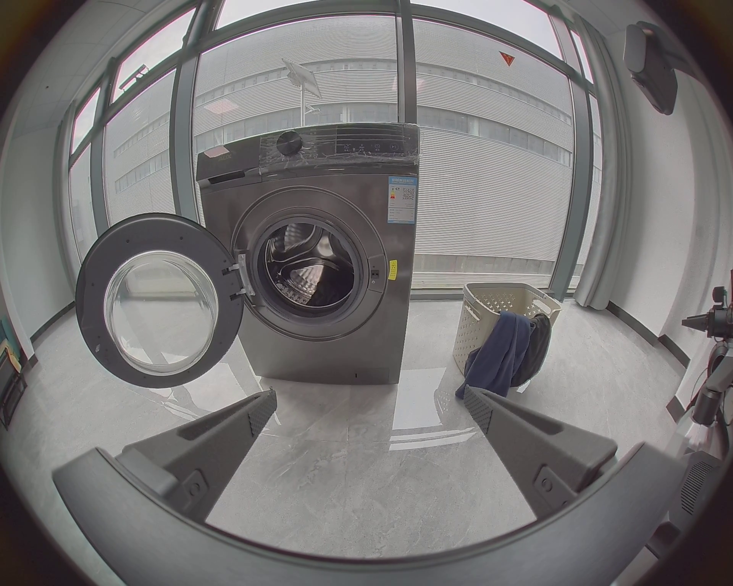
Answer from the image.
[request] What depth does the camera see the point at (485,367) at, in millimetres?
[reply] 580 millimetres.
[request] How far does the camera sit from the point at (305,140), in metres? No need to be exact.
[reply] 0.37 metres.
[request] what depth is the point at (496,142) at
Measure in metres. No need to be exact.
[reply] 0.96 metres.
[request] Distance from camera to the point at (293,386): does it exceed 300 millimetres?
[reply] Yes.
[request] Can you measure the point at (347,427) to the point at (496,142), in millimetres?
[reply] 1757 millimetres.
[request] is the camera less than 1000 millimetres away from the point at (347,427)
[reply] Yes.
